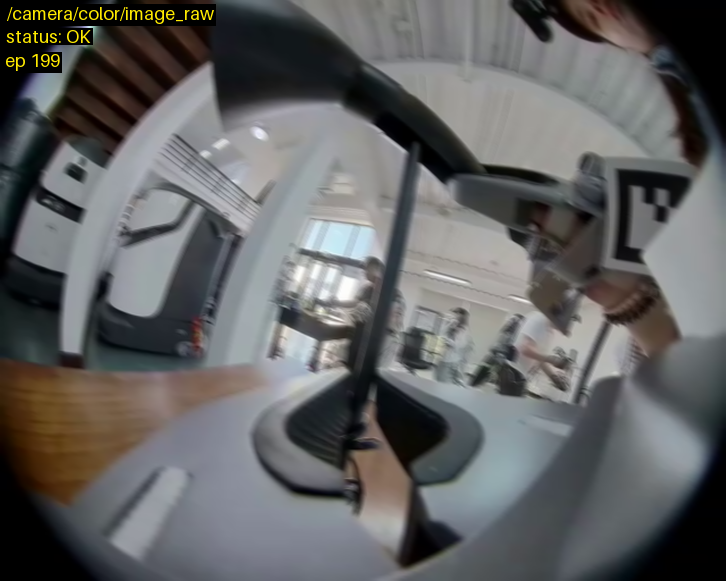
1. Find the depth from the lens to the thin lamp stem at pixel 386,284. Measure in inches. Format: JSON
{"result_in": 4.3}
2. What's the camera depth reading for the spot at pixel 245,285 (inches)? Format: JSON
{"result_in": 34.0}
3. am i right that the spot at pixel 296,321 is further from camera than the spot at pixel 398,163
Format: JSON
{"result": false}
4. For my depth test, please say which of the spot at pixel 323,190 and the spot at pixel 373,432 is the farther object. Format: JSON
{"result": "spot at pixel 323,190"}
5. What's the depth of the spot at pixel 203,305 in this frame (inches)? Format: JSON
{"result_in": 38.4}
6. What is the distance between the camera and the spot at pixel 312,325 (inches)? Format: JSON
{"result_in": 52.6}
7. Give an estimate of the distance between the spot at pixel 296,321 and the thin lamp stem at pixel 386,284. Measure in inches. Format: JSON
{"result_in": 55.7}
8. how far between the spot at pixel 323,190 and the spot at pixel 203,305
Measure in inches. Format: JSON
{"result_in": 258.7}
